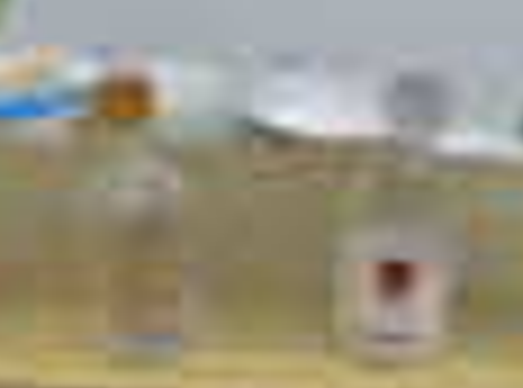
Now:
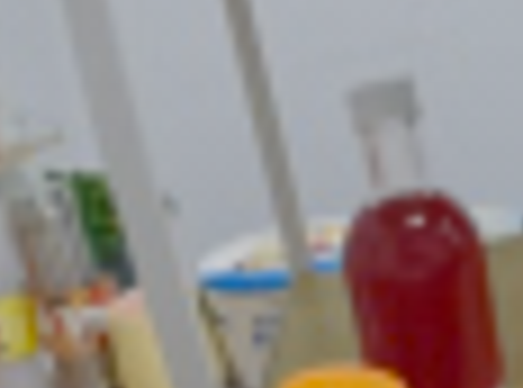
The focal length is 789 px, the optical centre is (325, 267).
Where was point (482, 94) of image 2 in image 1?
out of view
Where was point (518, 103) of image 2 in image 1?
out of view
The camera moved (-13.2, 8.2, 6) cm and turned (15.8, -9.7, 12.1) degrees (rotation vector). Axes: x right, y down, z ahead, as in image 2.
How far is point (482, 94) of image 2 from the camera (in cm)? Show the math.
Same point in image 1: out of view, so can't triangulate
Estimated depth ~ 196.1 cm
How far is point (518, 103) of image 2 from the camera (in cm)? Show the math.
Same point in image 1: out of view, so can't triangulate
Estimated depth ~ 196.1 cm
